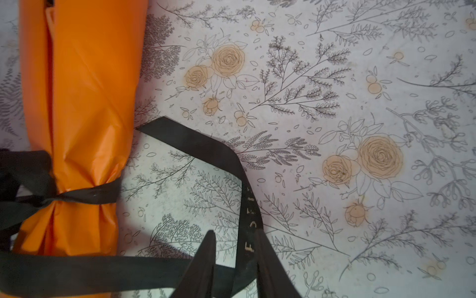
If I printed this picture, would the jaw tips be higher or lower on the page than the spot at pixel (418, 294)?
higher

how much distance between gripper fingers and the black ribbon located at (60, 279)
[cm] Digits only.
14.1

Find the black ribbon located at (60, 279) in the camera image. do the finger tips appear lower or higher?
higher

